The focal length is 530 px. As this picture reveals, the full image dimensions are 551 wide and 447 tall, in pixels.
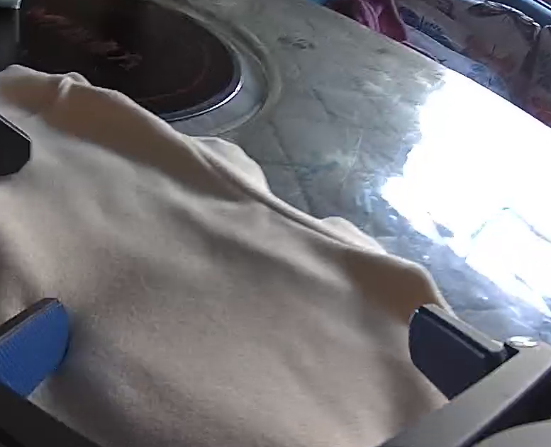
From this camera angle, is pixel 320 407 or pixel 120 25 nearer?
pixel 320 407

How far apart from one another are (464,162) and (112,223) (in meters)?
0.286

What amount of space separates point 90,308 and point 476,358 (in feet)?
0.361

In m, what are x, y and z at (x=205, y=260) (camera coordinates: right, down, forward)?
(-0.024, 0.013, 0.183)

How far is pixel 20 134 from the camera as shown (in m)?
0.169

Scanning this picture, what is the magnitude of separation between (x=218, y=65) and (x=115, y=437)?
29.5 cm

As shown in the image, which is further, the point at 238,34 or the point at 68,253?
the point at 238,34

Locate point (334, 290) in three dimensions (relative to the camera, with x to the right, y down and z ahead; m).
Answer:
(0.022, 0.025, 0.192)

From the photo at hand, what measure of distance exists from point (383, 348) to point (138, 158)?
0.405ft

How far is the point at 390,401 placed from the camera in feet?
0.533

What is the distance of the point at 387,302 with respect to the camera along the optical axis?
0.196 meters

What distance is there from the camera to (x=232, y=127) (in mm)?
305

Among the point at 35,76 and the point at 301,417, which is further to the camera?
the point at 35,76

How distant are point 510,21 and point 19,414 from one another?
1.828m

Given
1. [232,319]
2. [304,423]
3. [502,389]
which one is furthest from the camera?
[232,319]

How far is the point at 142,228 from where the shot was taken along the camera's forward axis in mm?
185

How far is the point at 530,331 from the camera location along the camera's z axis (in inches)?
9.96

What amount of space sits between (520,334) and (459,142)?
0.199m

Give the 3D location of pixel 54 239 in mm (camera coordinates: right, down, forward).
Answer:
(-73, 6, 166)

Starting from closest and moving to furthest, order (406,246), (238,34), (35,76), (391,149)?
1. (35,76)
2. (406,246)
3. (391,149)
4. (238,34)

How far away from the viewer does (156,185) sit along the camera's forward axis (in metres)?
0.204

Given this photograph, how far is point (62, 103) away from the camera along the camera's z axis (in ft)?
0.728

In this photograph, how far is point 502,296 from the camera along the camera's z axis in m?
0.265
